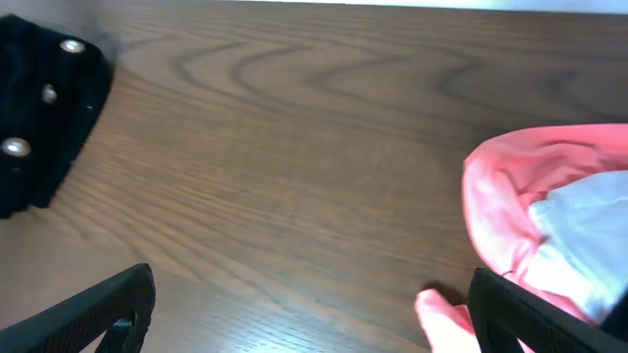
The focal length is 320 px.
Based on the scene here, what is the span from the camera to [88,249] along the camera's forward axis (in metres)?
0.38

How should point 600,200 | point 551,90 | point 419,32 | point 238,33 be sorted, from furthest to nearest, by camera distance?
point 238,33 → point 419,32 → point 551,90 → point 600,200

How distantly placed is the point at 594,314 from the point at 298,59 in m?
0.35

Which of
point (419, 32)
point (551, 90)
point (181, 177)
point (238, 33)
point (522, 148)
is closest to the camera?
point (522, 148)

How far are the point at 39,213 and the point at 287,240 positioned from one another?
0.35 metres

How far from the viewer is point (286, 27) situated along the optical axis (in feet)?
1.28

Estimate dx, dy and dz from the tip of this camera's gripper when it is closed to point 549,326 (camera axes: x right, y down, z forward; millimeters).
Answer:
(49, -4, -31)

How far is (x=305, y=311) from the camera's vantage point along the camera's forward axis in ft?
0.97

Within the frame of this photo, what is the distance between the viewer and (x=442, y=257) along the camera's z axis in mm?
280

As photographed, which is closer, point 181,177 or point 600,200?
point 600,200

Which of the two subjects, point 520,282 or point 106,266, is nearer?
point 520,282

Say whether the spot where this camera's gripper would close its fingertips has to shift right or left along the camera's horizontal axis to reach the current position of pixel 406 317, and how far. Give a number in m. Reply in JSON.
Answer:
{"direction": "right", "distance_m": 0.083}

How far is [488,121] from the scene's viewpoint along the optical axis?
11.81 inches

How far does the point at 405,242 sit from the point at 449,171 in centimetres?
7.9

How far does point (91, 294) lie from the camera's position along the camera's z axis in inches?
2.83

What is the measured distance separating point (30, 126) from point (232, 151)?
0.867 ft

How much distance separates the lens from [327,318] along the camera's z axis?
0.954 ft

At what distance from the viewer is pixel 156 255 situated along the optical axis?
35.4 cm

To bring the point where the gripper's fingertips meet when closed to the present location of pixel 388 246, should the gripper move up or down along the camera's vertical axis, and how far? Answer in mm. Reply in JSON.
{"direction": "down", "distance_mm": 31}

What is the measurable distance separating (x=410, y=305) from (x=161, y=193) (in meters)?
0.30

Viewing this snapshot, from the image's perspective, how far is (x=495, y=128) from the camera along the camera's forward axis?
0.30m

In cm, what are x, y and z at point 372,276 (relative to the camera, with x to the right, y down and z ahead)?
(5.6, 9.2, 29.1)

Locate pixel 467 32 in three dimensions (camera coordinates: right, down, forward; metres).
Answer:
(0.163, -0.148, 0.328)

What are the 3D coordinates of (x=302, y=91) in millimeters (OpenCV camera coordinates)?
(-9, -95, 362)

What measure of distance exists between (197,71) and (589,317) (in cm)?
45.2

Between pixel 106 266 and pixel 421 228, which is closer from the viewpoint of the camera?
pixel 421 228

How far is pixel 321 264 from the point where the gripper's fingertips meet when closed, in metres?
0.22
